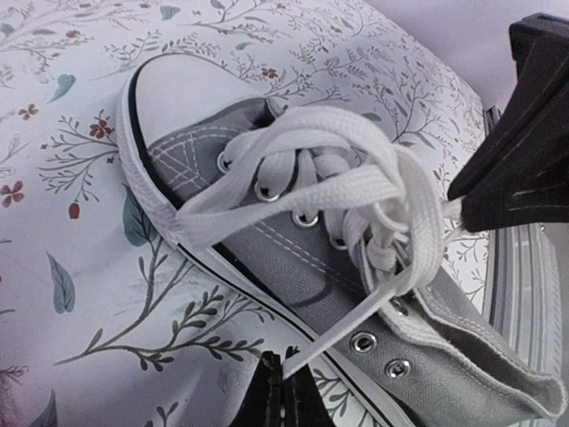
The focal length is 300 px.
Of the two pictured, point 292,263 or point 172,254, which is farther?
point 172,254

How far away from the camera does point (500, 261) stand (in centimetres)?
22.8

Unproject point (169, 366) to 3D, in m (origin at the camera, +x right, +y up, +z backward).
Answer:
(-0.043, -0.061, -0.101)

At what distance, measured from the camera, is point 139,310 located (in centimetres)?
10.7

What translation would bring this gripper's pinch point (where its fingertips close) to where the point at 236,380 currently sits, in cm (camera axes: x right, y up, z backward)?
(-1.9, -1.7, -1.4)

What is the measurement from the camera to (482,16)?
1.373 ft

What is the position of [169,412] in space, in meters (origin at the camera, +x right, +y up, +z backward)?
(-0.043, -0.077, -0.092)

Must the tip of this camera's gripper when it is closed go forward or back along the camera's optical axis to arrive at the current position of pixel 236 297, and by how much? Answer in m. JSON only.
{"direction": "forward", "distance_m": 0.033}

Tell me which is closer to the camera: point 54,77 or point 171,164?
point 171,164

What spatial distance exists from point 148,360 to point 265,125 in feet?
0.353

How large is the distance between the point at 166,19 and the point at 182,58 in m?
0.132

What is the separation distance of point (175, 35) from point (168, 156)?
0.161m

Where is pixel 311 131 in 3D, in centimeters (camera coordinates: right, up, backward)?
(1.0, 2.7, -10.2)

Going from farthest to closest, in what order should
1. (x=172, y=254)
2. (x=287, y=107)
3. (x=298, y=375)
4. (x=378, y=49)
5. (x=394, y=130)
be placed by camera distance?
(x=378, y=49), (x=394, y=130), (x=287, y=107), (x=172, y=254), (x=298, y=375)

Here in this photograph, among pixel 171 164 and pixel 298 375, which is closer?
pixel 298 375

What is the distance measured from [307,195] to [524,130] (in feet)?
0.238

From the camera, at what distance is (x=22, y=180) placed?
4.24 inches

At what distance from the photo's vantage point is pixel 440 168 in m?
0.254

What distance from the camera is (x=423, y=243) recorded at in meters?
0.078

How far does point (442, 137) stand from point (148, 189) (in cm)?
29.8

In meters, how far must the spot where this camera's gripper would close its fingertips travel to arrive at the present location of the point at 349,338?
0.024

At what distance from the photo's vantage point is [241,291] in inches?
4.76

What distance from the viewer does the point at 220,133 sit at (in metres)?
0.106

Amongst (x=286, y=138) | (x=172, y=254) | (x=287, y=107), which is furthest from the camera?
(x=287, y=107)

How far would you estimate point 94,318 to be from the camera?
9.8cm

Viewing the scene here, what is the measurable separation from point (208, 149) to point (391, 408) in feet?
0.422

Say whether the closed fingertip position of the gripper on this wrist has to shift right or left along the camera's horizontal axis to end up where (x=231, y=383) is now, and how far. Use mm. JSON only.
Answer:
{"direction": "left", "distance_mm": 21}
